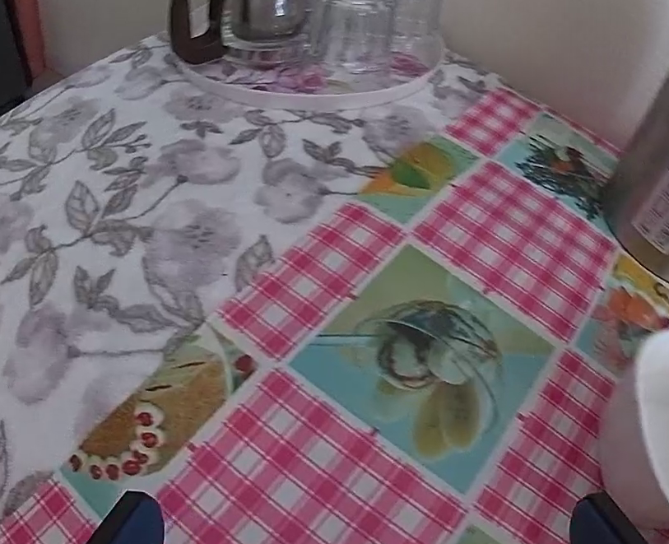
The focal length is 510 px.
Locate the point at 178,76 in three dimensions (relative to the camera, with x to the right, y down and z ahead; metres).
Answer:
(-0.148, -0.189, 0.441)

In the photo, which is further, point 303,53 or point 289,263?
point 303,53

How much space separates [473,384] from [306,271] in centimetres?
11.9

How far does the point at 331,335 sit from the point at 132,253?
0.449 ft

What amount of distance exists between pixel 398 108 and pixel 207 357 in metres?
0.28

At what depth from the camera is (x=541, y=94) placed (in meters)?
0.49

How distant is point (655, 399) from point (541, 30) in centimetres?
38.4

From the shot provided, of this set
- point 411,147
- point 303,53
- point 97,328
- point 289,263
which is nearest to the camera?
point 97,328

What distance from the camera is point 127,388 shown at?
0.813ft

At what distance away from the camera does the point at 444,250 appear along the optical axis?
1.057 feet

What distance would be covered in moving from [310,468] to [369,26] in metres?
0.34

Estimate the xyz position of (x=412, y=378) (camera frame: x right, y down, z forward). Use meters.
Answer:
(0.042, 0.057, 0.265)

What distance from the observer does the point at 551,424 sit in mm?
255

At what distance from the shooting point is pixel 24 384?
242mm

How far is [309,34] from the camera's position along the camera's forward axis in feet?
1.32

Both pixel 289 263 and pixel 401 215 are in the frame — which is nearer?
pixel 289 263

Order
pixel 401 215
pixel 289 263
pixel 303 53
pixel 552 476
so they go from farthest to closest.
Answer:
pixel 303 53
pixel 401 215
pixel 289 263
pixel 552 476

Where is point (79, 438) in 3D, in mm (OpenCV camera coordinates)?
(-134, 80, 227)

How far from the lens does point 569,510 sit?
22.3cm

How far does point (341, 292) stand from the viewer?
297 millimetres

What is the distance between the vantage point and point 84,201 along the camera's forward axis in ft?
1.09

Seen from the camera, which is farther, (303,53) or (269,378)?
(303,53)

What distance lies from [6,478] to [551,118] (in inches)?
20.39
